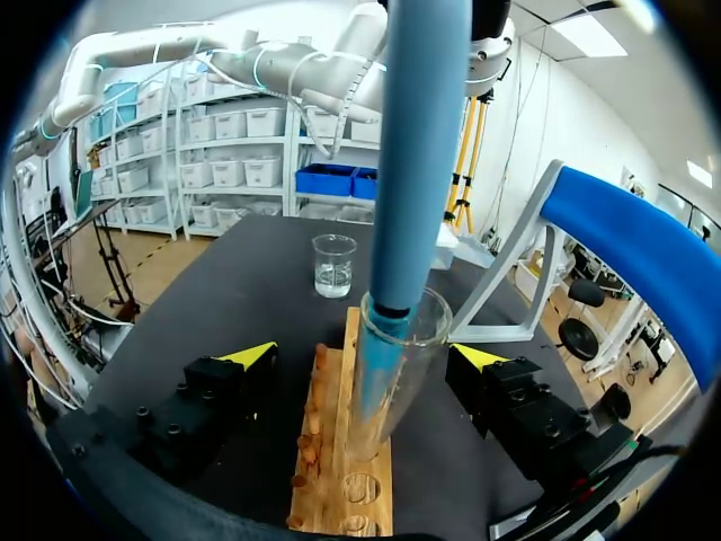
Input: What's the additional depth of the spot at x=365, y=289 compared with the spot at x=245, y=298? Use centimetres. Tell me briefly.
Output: Something like 6.5 cm.
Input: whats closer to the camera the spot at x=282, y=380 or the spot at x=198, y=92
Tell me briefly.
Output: Closer: the spot at x=282, y=380
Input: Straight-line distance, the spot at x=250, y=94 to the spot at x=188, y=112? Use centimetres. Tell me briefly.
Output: ~104.6 cm
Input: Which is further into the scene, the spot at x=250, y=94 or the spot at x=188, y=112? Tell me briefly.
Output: The spot at x=188, y=112 lies farther out.
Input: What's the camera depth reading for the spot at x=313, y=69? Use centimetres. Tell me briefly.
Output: About 22.8 cm from the camera.
